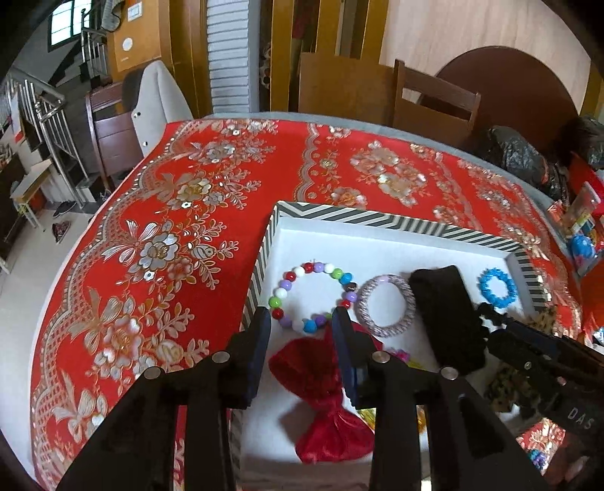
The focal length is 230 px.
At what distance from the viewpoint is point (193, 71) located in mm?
677

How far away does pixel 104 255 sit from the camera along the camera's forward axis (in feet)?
0.670

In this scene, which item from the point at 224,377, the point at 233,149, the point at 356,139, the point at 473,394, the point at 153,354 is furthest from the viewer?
the point at 356,139

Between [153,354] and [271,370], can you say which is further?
[153,354]

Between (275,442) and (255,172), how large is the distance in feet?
1.005

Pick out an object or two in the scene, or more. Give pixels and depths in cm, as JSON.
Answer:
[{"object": "tray", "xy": [377, 219], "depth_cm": 21.6}]

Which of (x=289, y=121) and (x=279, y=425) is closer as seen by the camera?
(x=279, y=425)

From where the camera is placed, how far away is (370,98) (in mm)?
704

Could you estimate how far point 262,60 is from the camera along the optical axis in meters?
0.783

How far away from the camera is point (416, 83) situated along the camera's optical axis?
59.0 cm

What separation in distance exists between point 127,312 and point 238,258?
4.96 inches

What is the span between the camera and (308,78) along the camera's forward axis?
0.703 meters

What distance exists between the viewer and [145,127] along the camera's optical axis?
594 mm

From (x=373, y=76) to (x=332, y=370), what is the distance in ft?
3.003

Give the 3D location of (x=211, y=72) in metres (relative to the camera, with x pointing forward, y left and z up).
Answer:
(0.719, 0.392, 0.783)

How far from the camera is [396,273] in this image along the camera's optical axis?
21.2cm

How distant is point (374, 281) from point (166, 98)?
0.820 metres

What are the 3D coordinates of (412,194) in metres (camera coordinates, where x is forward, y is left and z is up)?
(0.301, -0.158, 0.086)
